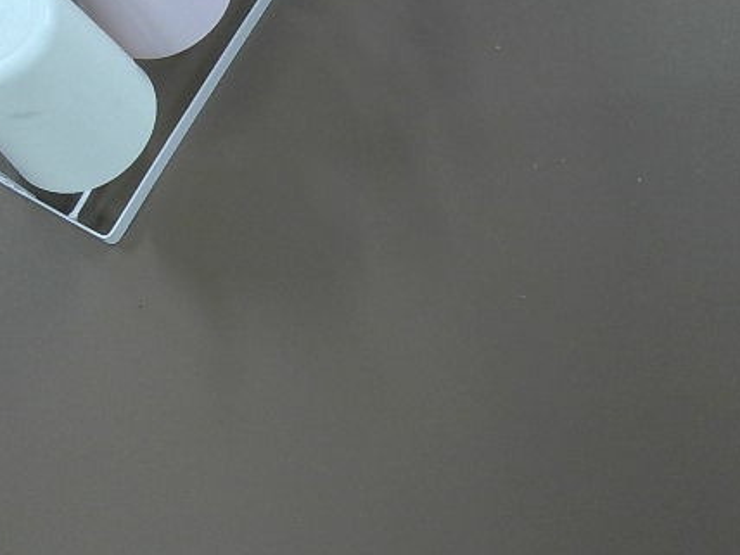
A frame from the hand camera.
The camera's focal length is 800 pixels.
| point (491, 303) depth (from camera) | 43.7 cm |
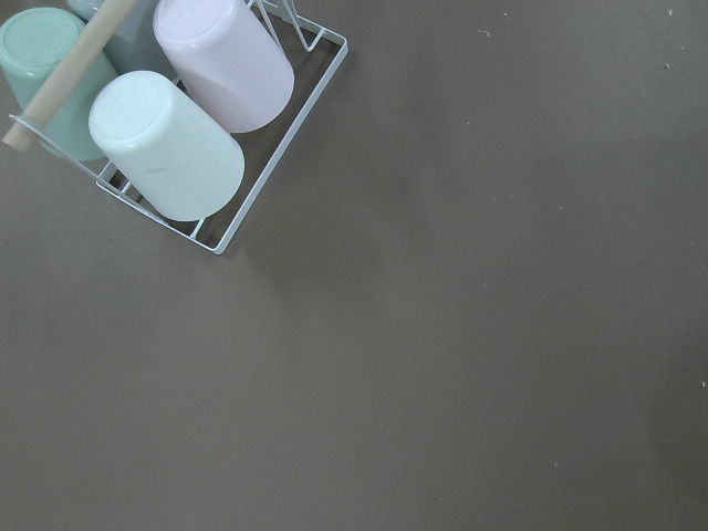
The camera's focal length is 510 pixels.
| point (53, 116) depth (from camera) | 32.8 cm |
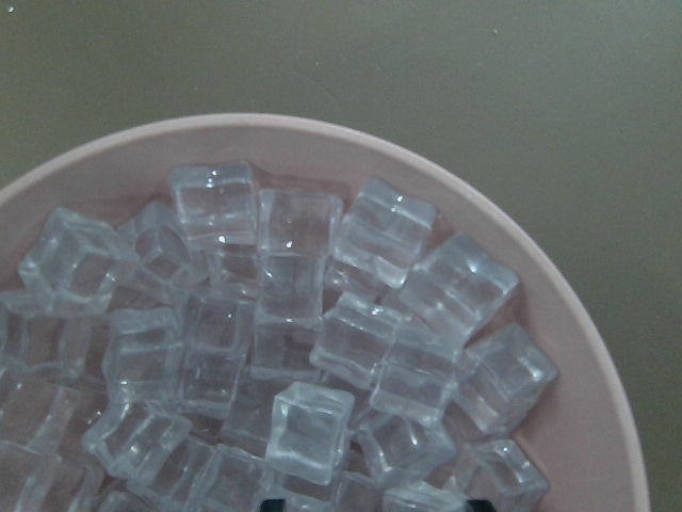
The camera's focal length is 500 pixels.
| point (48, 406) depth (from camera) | 15.6 cm |
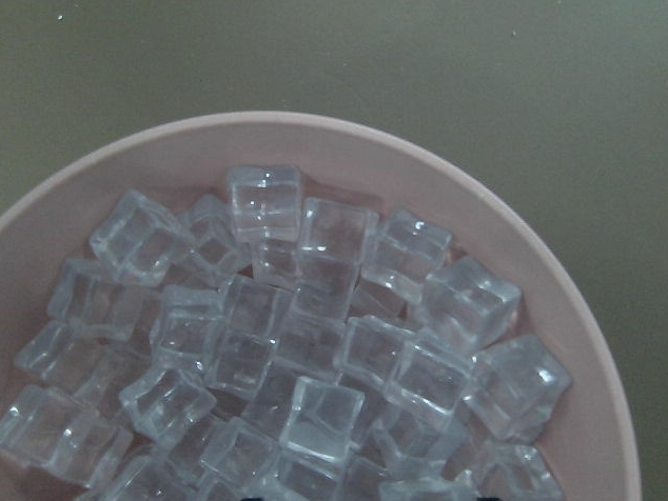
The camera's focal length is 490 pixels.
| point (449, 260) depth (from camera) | 16.4 cm |
